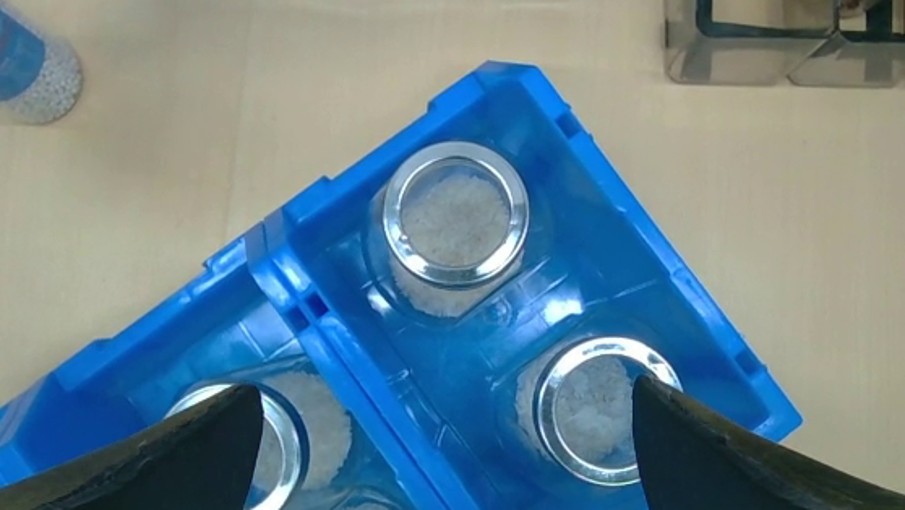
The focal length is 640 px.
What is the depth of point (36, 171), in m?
0.404
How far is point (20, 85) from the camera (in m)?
0.362
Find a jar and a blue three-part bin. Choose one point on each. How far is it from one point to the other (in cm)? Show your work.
Jar: at (451, 211), depth ≈ 29.6 cm
Blue three-part bin: at (440, 364), depth ≈ 39.5 cm
Difference across the image ≈ 7.9 cm
Depth difference = 39.5 - 29.6 = 9.9 cm
Straight-line distance = sqrt(difference across the image^2 + depth difference^2) = sqrt(7.9^2 + 9.9^2) = 12.7 cm
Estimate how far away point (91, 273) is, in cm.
40.0
